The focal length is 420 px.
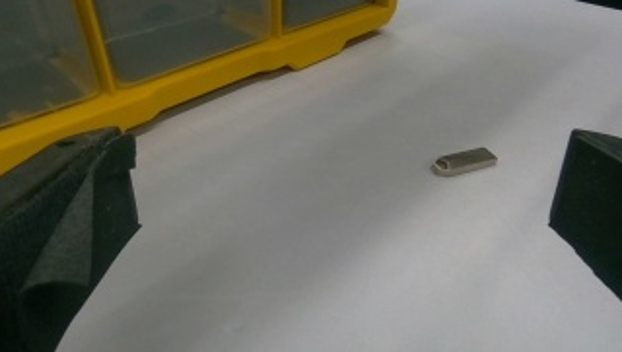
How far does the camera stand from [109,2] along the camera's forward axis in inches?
8.02

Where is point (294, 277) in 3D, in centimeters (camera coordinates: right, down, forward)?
(-0.7, 4.1, 17.5)

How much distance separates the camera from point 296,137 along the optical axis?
0.826ft

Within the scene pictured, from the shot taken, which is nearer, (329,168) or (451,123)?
(329,168)

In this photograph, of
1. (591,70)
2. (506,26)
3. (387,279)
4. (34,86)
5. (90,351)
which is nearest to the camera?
(90,351)

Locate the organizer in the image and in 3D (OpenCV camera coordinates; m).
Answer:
[152,94], at (-0.088, -0.046, 0.236)

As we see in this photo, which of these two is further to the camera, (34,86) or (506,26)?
(506,26)

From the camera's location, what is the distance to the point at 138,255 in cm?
18.0

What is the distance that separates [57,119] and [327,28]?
0.196 metres

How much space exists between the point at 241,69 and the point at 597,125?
0.796 ft

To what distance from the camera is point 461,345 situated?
153 millimetres

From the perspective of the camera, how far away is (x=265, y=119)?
0.869ft

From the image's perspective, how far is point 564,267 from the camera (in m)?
0.183

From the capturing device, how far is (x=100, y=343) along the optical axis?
15.0 cm

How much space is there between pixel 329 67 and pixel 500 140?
139 millimetres

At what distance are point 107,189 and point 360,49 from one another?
1.002 feet

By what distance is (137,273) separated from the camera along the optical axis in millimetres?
173

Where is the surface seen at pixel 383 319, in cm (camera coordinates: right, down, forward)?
(2.8, 5.5, 16.1)
